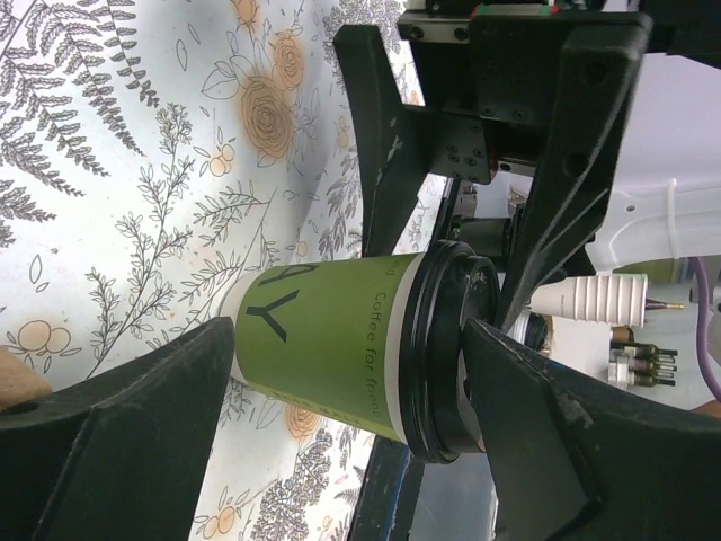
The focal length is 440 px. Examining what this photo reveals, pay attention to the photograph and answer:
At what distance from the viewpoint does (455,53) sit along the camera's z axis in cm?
19.8

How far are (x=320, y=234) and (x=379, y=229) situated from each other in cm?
6.7

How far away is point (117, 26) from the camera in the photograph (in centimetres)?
16.6

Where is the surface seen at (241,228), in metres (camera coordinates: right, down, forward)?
(-0.056, -0.024, 0.225)

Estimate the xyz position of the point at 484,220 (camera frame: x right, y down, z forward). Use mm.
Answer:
(147, -60, 486)

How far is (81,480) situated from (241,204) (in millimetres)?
173

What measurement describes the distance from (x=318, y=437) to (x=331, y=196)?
15.9 cm

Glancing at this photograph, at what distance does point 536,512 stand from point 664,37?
8.54 inches

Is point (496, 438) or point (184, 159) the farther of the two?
point (184, 159)

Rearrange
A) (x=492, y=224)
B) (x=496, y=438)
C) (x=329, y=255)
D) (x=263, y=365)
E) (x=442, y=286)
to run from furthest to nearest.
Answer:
(x=492, y=224) → (x=329, y=255) → (x=263, y=365) → (x=442, y=286) → (x=496, y=438)

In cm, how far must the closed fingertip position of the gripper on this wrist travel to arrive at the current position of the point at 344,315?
1.9

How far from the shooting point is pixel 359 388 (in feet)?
0.529

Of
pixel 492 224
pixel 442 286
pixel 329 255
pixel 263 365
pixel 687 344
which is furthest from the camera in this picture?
pixel 687 344

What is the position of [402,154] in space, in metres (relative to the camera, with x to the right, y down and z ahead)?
(0.026, -0.062, 0.228)

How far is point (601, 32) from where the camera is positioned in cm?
13.9

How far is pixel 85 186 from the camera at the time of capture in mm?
158

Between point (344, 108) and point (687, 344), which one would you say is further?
point (687, 344)

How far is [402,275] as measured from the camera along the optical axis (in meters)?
0.161

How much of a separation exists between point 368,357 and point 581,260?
0.334 m

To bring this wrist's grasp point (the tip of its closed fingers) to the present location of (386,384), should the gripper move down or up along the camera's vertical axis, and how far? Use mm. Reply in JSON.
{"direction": "down", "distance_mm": 20}

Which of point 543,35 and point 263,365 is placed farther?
point 263,365

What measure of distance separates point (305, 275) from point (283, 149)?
92mm

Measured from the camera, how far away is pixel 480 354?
0.420 feet

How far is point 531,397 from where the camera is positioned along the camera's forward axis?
0.301ft

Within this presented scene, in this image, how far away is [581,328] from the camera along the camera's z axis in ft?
7.811

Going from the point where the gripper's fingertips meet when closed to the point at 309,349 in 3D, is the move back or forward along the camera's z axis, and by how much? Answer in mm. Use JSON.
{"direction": "forward", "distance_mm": 26}

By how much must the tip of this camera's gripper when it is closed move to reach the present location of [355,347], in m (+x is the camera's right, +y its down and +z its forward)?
(0.003, 0.009, 0.012)
